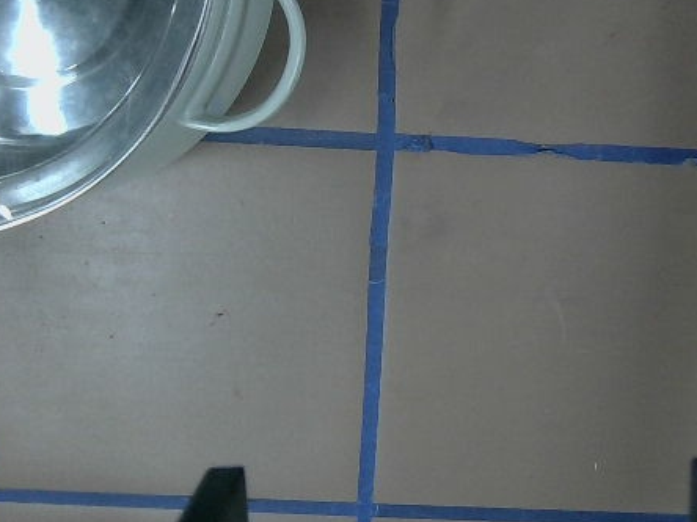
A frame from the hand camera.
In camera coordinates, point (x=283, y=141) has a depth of 0.42 m.
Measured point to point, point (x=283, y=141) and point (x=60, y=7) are 0.13 m apart.
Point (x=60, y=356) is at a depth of 0.46 m.
